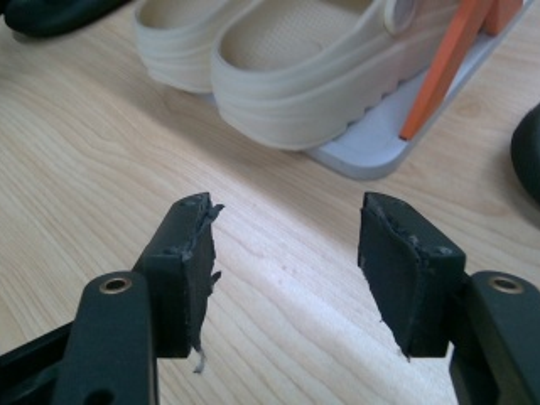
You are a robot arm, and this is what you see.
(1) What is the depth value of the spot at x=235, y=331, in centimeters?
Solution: Approximately 18.3 cm.
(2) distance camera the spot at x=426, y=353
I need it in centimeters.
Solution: It's roughly 7.9 cm from the lens.
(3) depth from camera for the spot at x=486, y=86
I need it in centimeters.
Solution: Depth: 24.0 cm.
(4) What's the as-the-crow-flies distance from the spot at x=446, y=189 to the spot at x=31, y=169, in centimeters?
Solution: About 28.9 cm apart.
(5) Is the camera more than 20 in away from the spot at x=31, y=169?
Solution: No.
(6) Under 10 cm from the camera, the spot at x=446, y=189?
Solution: No.
